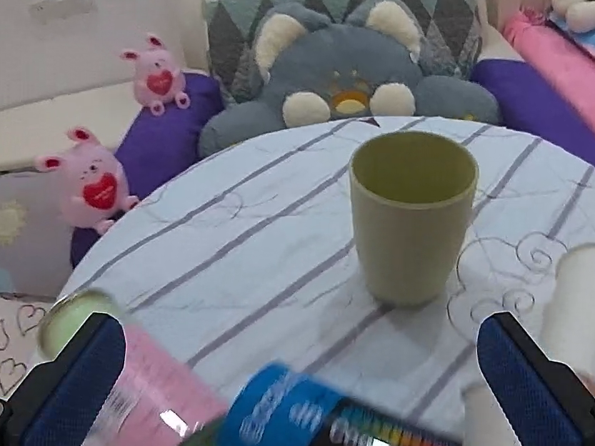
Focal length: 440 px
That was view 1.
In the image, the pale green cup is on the right.
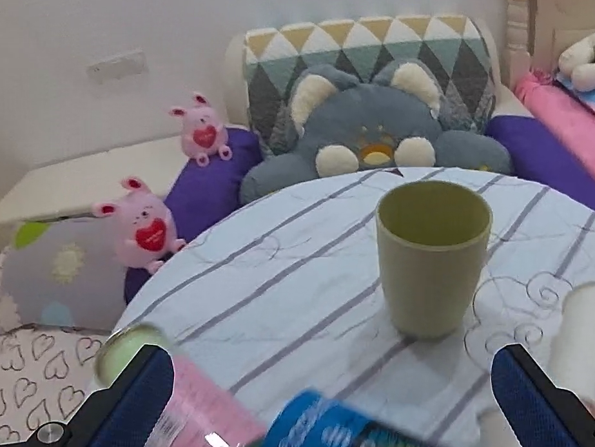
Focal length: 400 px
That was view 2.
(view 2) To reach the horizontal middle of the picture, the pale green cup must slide left.
